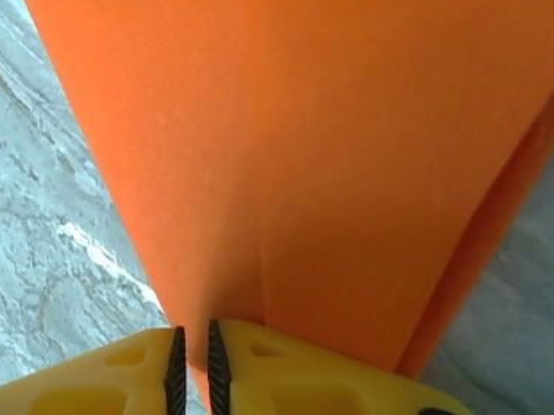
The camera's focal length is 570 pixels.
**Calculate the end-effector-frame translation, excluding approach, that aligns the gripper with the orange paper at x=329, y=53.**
Right by 1.5 cm and up by 5.2 cm.

